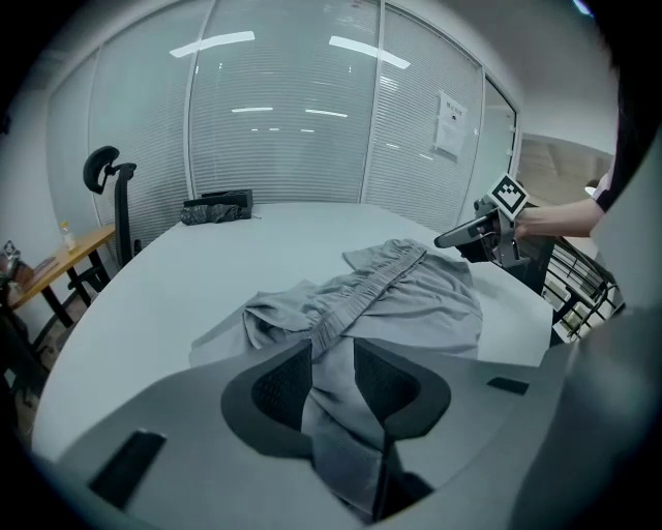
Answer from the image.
**Question:** Tell me how far into the scene the spot at (x=276, y=333) sits, measured from the camera. I need it in centimetres.
**Answer:** The depth is 14.8 cm.

**Question:** Does the gap between the lens and the spot at (x=348, y=145) exceed 60 cm? (yes/no)
**Answer:** Yes

**Question:** What's the distance from my viewpoint to the spot at (x=383, y=307) in centimetres?
**Answer:** 18.3 cm, roughly.

**Question:** What's the camera's distance to the spot at (x=248, y=284) in centimetres?
**Answer:** Approximately 21.1 cm.

**Question:** What distance is the spot at (x=301, y=289) from the camera at in centimetres?
**Answer:** Approximately 20.8 cm.

**Question:** I'm trying to figure out how much farther back the spot at (x=341, y=174) is than the spot at (x=381, y=301). Any idea in centimetres?
**Answer:** Estimated 65.9 cm.

